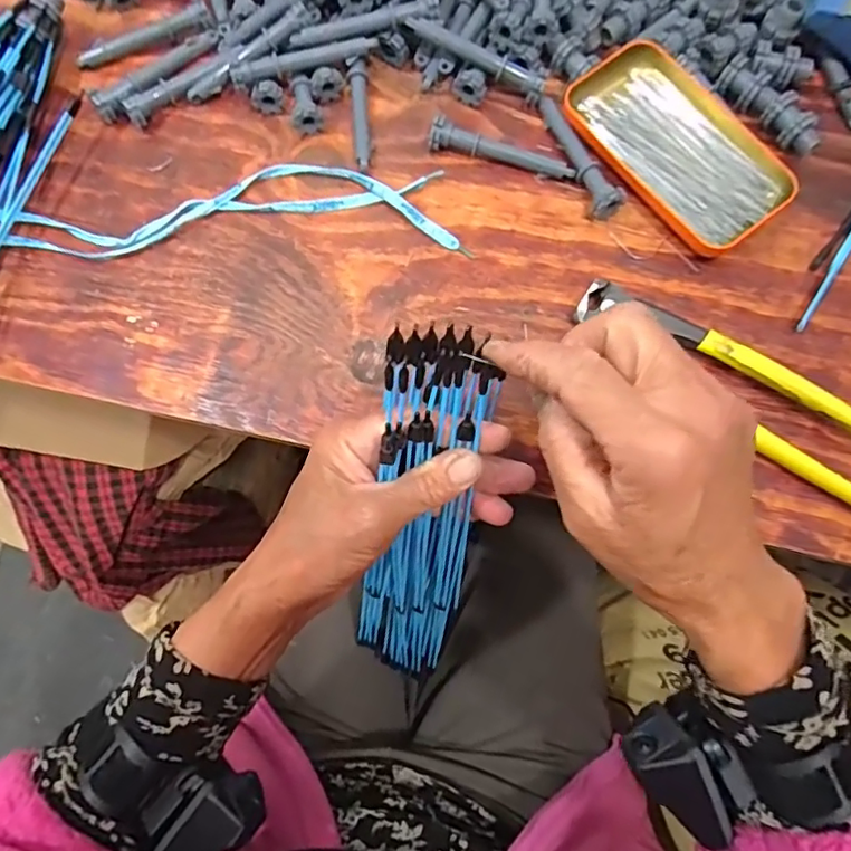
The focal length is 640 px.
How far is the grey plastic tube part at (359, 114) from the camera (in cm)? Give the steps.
Edge pixels: (357, 58), (363, 172)
True size ~ 7.4 cm
Size in pixels = sqrt((363 - 357)**2 + (172 - 58)**2) = 114 px
Distance from the camera = focal length * true size / size in pixels = 640 * 7.4 / 114 = 41.5 cm
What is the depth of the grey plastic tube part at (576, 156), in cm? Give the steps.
Edge pixels: (538, 103), (616, 209)
True size ~ 8.3 cm
Size in pixels = sqrt((616 - 538)**2 + (209 - 103)**2) = 132 px
Distance from the camera = focal length * true size / size in pixels = 640 * 8.3 / 132 = 40.2 cm
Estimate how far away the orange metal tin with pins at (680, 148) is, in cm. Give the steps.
Edge pixels: (594, 65), (758, 228)
True size ~ 14.7 cm
Size in pixels = sqrt((758 - 594)**2 + (228 - 65)**2) = 231 px
Distance from the camera = focal length * true size / size in pixels = 640 * 14.7 / 231 = 40.7 cm
